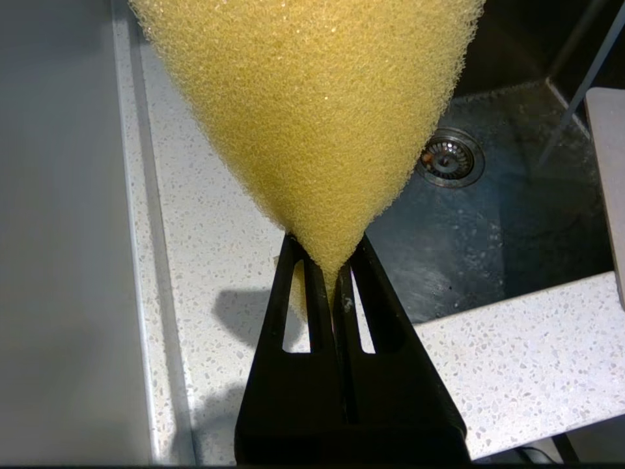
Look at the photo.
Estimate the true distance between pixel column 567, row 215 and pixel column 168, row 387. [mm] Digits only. 611
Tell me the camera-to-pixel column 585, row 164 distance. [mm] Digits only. 678
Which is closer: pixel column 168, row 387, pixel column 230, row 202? pixel column 168, row 387
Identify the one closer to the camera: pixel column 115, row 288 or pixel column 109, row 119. pixel column 115, row 288
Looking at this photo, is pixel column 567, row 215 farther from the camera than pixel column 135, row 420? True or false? True.
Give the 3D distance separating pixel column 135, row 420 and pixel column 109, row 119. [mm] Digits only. 230
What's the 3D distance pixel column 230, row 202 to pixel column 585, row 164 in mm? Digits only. 587
